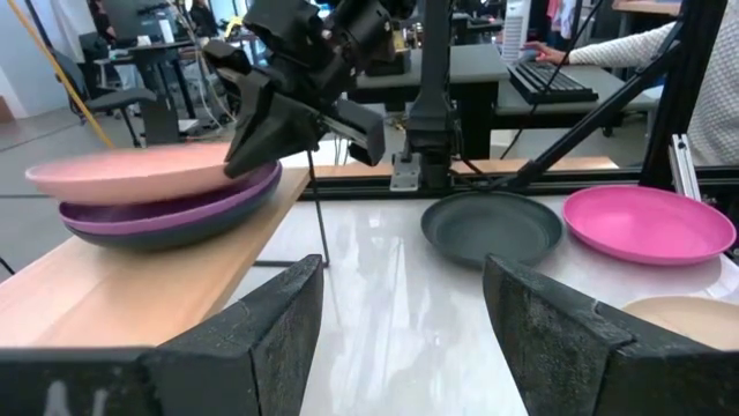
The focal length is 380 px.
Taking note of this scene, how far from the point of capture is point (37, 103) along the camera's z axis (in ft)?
13.820

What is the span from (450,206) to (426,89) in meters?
0.192

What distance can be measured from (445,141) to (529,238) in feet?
0.690

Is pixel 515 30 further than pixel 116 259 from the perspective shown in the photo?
Yes

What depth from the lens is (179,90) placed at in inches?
135.49

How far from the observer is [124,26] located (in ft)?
9.844

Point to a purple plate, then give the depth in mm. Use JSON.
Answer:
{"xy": [173, 212], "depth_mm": 295}

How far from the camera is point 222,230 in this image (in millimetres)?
321

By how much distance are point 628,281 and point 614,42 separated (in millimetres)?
1149

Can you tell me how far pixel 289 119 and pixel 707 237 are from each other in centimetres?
53.5

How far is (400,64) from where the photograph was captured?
0.945 m

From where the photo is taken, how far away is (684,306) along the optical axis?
36.8 cm

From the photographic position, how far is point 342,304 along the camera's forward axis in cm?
45.3

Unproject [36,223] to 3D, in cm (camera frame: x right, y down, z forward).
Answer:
(-203.7, 7.0, 224.0)

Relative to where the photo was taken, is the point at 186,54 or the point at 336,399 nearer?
the point at 336,399

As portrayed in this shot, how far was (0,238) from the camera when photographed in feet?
6.957

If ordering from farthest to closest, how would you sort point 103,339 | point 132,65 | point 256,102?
point 132,65, point 256,102, point 103,339

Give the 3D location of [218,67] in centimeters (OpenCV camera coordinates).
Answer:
(-13.8, -12.9, 33.3)
